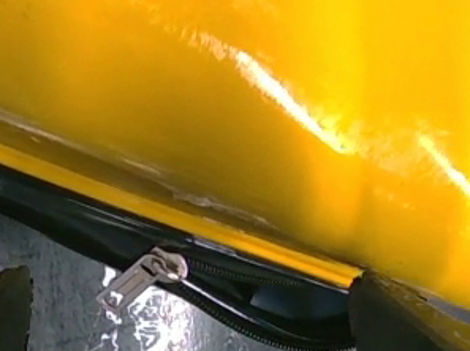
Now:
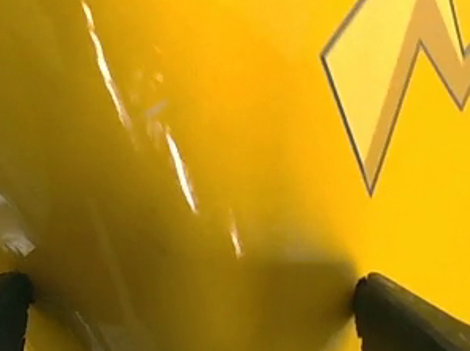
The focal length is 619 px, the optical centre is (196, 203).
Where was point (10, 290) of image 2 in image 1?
on the gripper
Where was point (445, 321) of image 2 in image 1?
on the gripper
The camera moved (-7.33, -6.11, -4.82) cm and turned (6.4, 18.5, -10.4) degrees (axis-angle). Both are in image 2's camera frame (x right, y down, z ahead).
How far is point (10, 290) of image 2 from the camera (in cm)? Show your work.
In image 1: it moves with the camera, so can't triangulate
Depth by eye ≈ 12.8 cm
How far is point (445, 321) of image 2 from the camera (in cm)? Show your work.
In image 1: it moves with the camera, so can't triangulate
Depth by eye ≈ 10.5 cm
